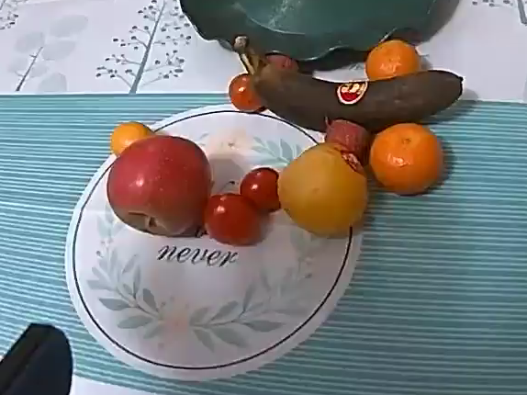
<question>Suppose the red apple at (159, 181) leans over sideways onto the yellow-orange round fruit at (404, 152). Which side of the red apple should be propped, left or right, camera's view? Format: JSON</question>
<answer>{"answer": "right"}</answer>
<question>Poking the red apple so it drifts away from the yellow-orange round fruit at (404, 152): right or left side, as the camera sees it? Format: JSON</question>
<answer>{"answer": "right"}</answer>
